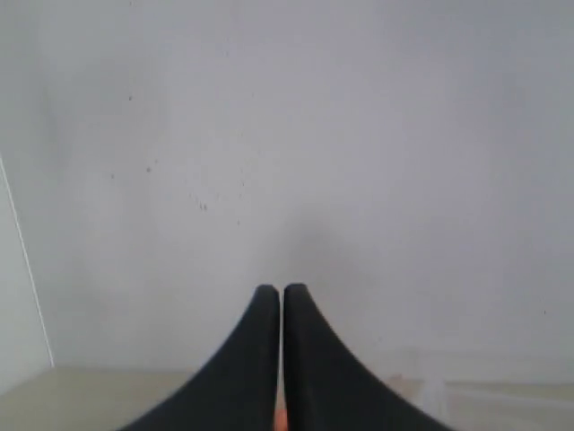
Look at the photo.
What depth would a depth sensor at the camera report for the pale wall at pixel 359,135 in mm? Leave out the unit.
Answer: 643
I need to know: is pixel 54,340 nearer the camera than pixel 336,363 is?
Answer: no
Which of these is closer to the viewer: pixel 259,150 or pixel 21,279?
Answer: pixel 259,150
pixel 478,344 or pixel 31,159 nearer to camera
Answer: pixel 478,344
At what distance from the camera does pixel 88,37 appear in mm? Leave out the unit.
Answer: 800
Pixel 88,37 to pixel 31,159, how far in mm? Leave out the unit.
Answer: 294
